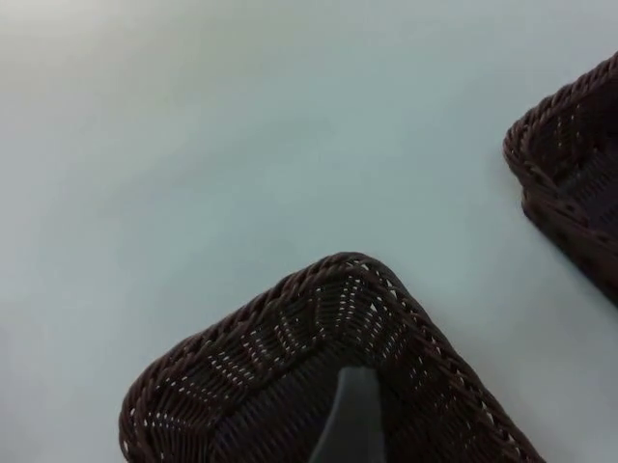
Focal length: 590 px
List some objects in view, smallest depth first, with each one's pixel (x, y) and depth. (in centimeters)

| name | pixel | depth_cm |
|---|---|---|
| dark brown wicker basket | [259, 384] | 10.4 |
| dark brown wicker basket | [563, 152] | 46.3 |

